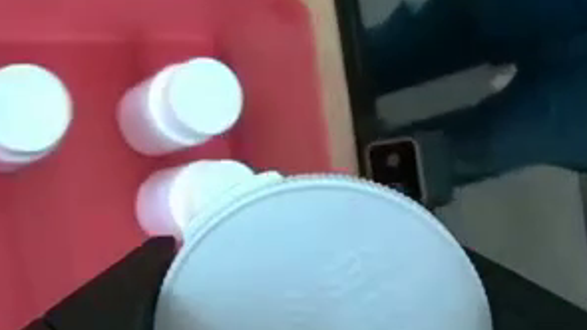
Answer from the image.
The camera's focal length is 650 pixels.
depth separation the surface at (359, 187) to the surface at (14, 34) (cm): 22.9
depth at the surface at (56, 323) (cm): 7.2
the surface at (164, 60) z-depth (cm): 36.0
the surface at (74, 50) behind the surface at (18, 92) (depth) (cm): 8.4
